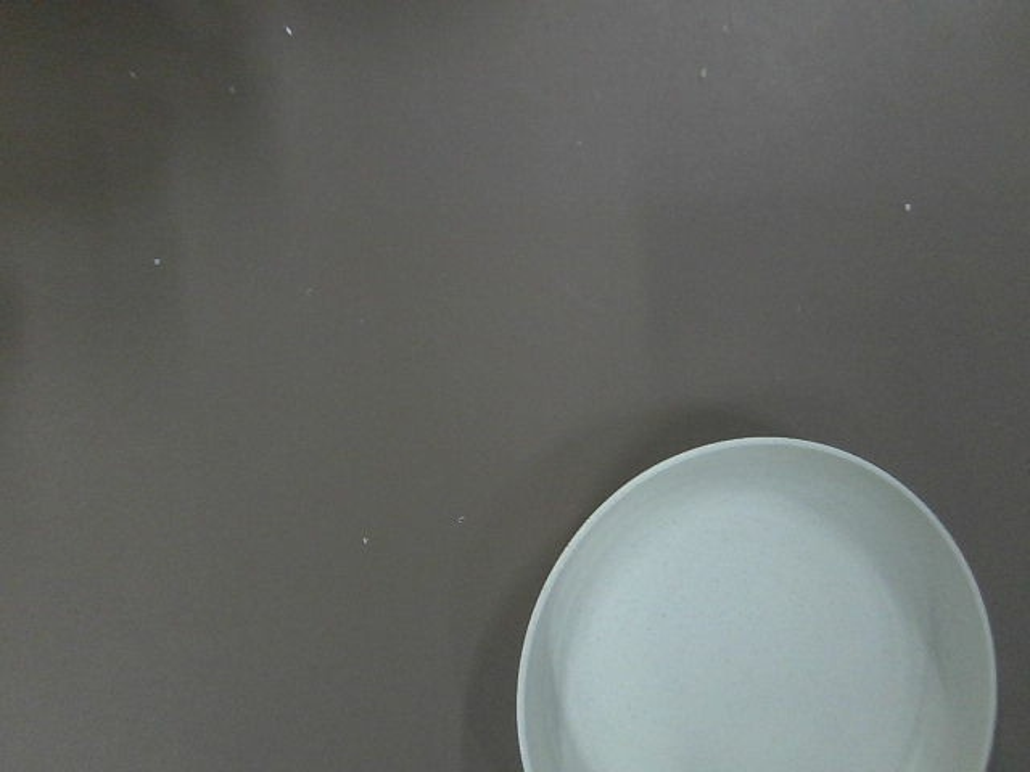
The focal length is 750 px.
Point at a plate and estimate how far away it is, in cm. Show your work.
Location: (757, 613)
Endpoints: (535, 604), (984, 604)
Apparent span = 984 − 535 = 449 px
Real span ≈ 20.3 cm
Distance = focal length × real span ÷ apparent span = 750 × 20.3 ÷ 449 = 33.9 cm
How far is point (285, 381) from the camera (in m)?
0.332
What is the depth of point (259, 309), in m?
0.333
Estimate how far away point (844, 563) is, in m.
0.343
